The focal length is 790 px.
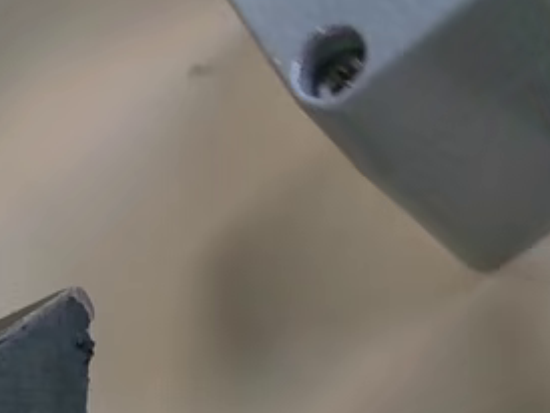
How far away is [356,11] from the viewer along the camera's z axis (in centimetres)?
7.9

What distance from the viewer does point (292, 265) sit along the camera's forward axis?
0.15 meters

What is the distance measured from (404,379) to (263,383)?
0.03 metres

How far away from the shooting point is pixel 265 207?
0.504ft

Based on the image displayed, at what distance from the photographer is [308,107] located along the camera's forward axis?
0.08 metres

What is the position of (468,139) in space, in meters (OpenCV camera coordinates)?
(0.023, -0.008, 0.094)

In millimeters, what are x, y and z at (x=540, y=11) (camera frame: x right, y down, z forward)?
(28, -20, 81)

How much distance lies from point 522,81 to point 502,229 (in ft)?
0.10

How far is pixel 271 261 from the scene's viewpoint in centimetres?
14.8

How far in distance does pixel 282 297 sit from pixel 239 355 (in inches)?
0.52

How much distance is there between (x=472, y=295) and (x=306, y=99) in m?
0.07

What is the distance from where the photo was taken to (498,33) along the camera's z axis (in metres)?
0.08

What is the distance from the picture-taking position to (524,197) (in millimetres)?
112

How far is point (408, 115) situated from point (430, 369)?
0.06 meters

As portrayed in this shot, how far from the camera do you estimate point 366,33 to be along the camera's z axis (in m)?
0.08

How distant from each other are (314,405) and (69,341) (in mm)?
51

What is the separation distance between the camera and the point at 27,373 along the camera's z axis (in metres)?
0.09

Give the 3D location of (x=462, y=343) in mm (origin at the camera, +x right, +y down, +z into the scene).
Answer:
(31, 22, 128)
